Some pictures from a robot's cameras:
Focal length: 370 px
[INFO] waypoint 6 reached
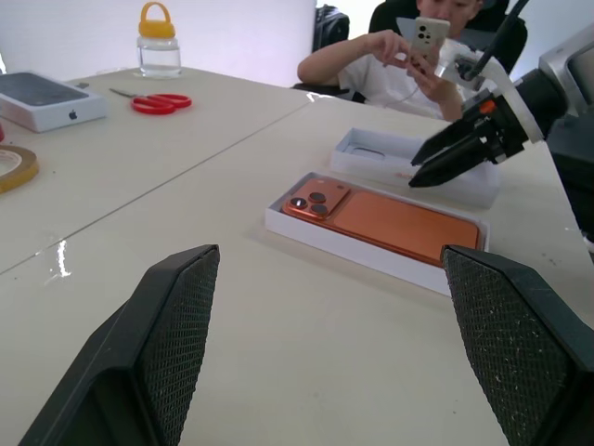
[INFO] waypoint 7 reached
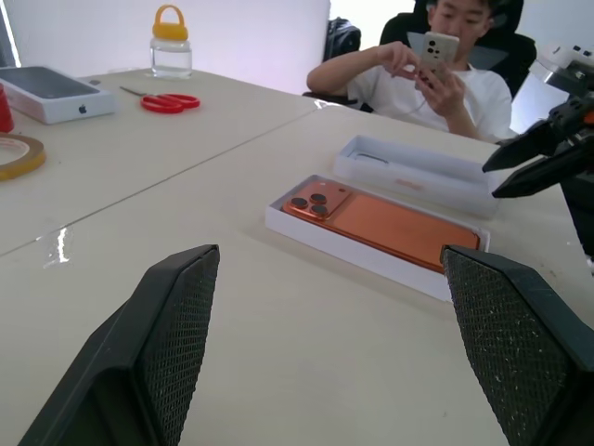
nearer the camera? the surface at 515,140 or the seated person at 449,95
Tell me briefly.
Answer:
The surface at 515,140 sits closer.
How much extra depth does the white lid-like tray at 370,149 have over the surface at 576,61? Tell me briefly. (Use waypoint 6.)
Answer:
Just about 21.5 cm.
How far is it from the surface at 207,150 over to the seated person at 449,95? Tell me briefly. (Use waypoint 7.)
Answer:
roughly 64.6 cm
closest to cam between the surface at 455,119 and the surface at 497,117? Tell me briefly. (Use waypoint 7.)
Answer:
The surface at 455,119, by the look of it.
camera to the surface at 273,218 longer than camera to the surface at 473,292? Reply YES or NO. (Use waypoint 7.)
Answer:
YES.
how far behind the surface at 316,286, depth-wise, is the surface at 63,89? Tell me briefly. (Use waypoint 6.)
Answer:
24.3 cm farther.
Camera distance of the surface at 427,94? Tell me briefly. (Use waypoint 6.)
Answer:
The depth is 86.4 cm.
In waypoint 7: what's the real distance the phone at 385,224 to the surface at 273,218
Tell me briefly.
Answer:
Just about 9.5 cm.
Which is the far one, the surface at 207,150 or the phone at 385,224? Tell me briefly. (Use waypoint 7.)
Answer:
That's the surface at 207,150.
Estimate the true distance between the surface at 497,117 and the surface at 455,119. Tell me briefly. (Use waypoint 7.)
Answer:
Looks like 26.4 cm.
